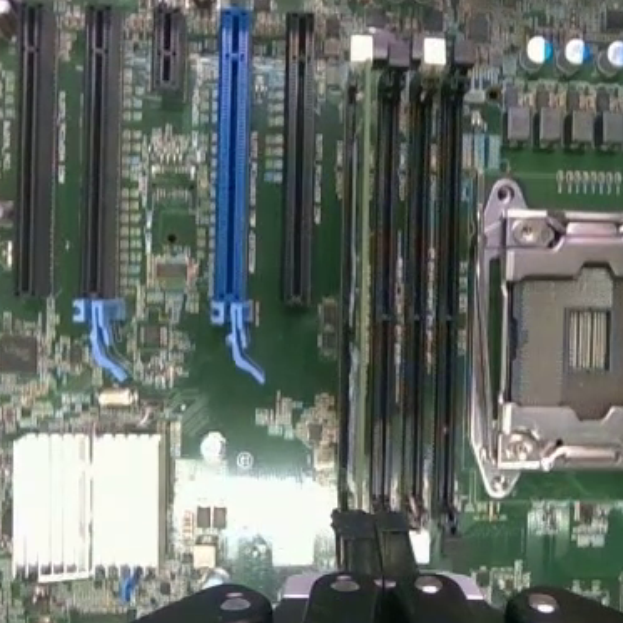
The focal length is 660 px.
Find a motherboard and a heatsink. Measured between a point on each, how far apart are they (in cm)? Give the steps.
Motherboard: at (299, 204), depth ≈ 21.0 cm
Heatsink: at (84, 493), depth ≈ 20.1 cm
Difference in the image plane ≈ 11.1 cm
Depth difference = 21.0 - 20.1 = 0.9 cm
Straight-line distance = √(difference in the image plane² + depth difference²) = √(11.1² + 0.9²) = 11.1 cm
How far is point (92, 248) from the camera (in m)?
0.206
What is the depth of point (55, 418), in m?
0.208
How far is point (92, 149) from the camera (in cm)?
20.6
